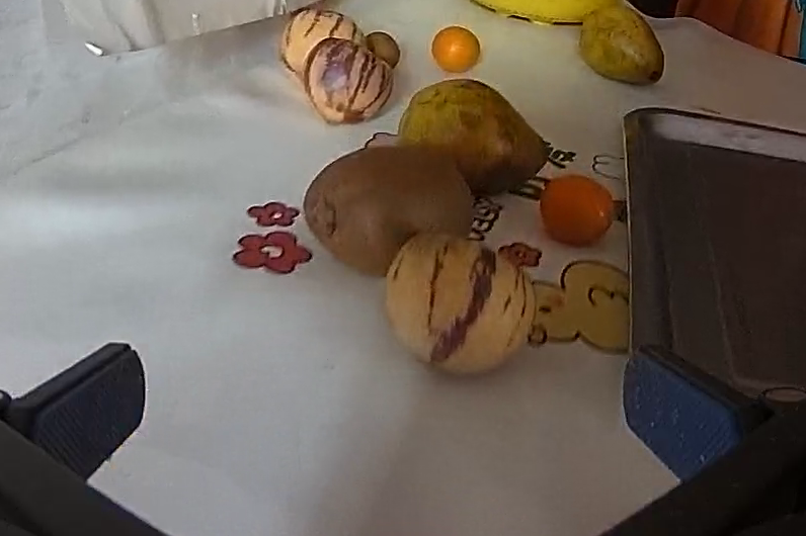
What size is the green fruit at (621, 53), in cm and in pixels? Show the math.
Actual size ≈ 6.5 cm
Edge pixels: (598, 9), (639, 85)
Apparent size = sqrt((639 - 598)^2 + (85 - 9)^2) = 86 px
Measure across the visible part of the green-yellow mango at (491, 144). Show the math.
Actual size ≈ 6.8 cm
Edge pixels: (415, 95), (535, 173)
Apparent size = sqrt((535 - 415)^2 + (173 - 95)^2) = 143 px
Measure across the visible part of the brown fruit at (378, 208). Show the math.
Actual size ≈ 5.9 cm
Edge pixels: (316, 237), (461, 170)
Apparent size = sqrt((461 - 316)^2 + (237 - 170)^2) = 160 px
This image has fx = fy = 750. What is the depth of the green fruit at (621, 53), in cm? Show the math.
Depth = focal length * actual size / apparent size = 750 * 6.5 / 86 = 56.7 cm
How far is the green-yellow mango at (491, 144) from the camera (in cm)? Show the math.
Depth = focal length * actual size / apparent size = 750 * 6.8 / 143 = 35.7 cm
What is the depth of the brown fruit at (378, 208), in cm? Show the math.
Depth = focal length * actual size / apparent size = 750 * 5.9 / 160 = 27.7 cm
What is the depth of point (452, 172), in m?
0.280
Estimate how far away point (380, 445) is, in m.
0.209
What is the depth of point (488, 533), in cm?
18.2
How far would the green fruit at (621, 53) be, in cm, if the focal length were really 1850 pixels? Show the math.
Depth = focal length * actual size / apparent size = 1850 * 6.5 / 86 = 139.8 cm
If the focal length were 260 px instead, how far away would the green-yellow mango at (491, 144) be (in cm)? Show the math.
Depth = focal length * actual size / apparent size = 260 * 6.8 / 143 = 12.4 cm
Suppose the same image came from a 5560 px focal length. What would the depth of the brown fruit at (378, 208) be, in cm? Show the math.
Depth = focal length * actual size / apparent size = 5560 * 5.9 / 160 = 205.0 cm
